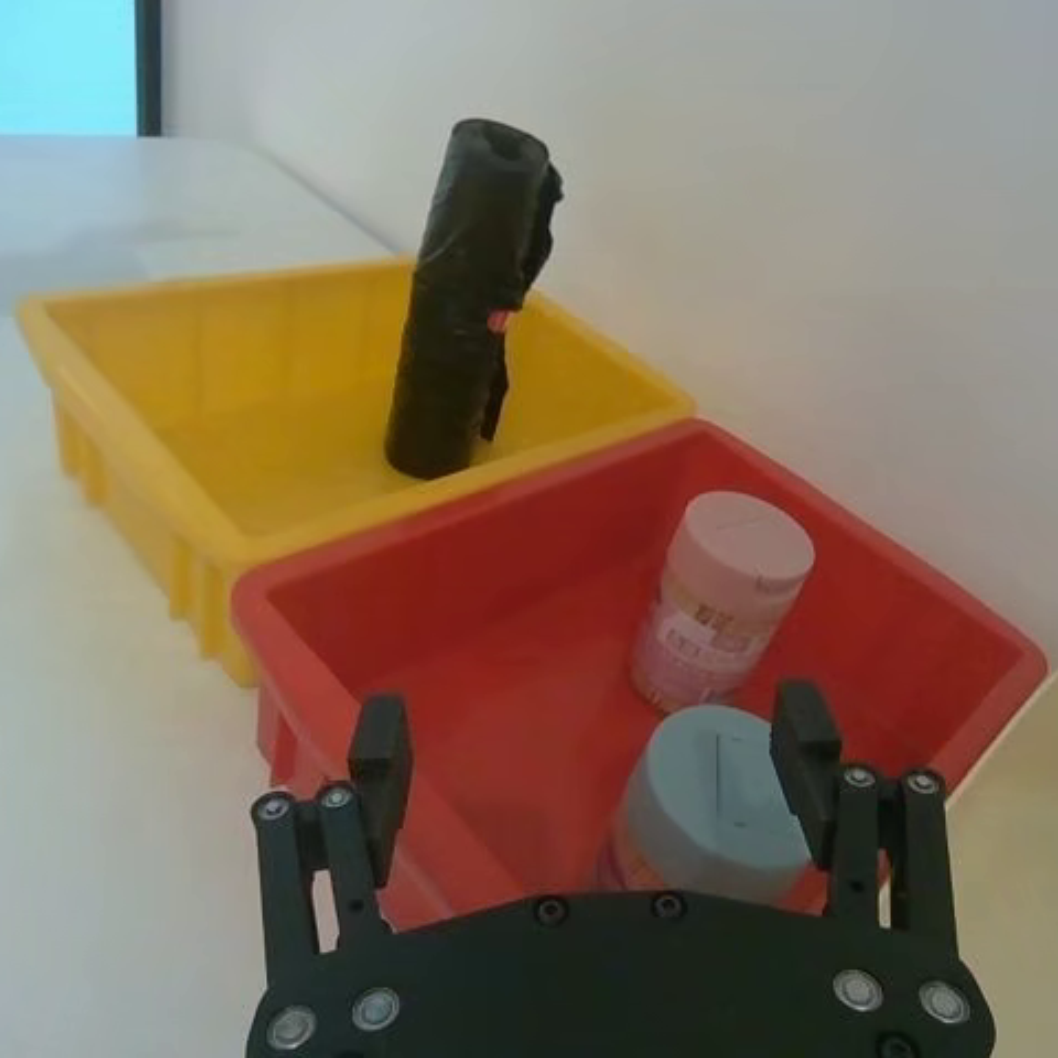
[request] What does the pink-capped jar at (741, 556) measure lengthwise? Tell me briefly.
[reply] 8.8 cm or so.
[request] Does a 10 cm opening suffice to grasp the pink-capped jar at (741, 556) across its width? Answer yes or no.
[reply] yes
